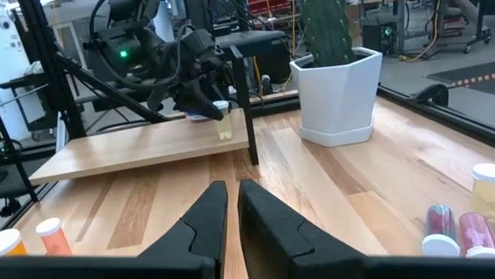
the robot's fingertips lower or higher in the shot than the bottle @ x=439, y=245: higher
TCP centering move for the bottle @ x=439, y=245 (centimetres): right: 20.4; down: 13.1
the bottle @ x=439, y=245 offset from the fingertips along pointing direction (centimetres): 13.3
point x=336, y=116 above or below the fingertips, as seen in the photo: above
